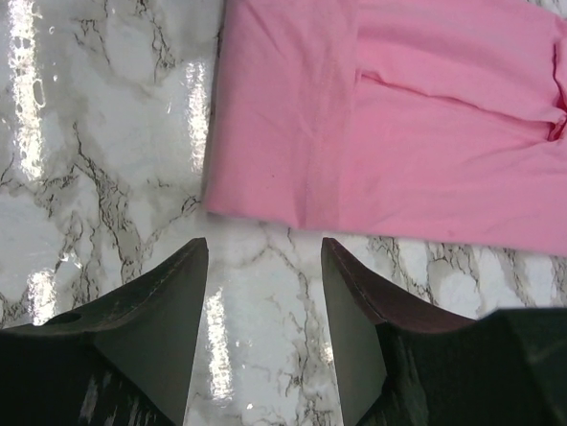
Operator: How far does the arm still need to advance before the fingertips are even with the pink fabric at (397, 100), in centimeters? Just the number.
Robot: 15.6
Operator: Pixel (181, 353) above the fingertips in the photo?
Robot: no
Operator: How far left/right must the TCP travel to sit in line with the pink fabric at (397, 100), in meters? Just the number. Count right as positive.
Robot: 0.097
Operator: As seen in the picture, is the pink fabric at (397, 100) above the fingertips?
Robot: yes
